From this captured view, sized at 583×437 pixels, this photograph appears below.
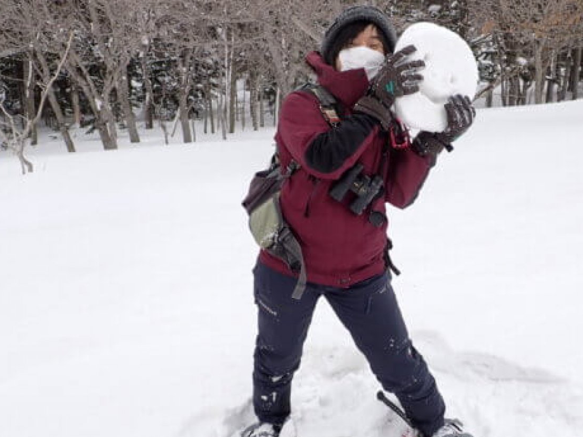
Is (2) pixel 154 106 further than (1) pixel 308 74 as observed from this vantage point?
Yes

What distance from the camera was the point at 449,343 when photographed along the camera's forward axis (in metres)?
2.82

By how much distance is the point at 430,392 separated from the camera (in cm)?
210

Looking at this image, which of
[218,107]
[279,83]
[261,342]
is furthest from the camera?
[218,107]

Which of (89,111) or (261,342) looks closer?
(261,342)

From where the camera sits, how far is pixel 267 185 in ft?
6.49

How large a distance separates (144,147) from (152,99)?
14.9 metres

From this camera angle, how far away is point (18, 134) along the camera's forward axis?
13546mm

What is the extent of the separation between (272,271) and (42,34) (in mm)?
20070

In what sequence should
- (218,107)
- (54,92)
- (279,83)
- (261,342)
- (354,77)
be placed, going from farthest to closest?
(218,107) > (54,92) > (279,83) > (261,342) > (354,77)

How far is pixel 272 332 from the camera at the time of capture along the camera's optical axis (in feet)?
6.74

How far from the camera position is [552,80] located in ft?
81.1

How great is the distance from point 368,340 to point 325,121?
91cm

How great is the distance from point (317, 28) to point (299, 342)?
1157 centimetres

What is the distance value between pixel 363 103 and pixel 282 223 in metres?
0.55

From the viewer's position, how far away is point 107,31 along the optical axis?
19.9 meters

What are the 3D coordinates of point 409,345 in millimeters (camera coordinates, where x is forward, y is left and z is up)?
(2075, -505, -541)

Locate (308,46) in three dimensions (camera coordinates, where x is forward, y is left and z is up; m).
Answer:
(15.07, -0.56, 5.35)

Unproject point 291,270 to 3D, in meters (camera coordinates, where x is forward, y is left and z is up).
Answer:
(1.93, 0.00, -0.20)

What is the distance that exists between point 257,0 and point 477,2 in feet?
37.3

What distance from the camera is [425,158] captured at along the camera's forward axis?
1799 millimetres

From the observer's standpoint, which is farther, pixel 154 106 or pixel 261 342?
pixel 154 106

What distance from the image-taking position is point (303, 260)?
1872 mm
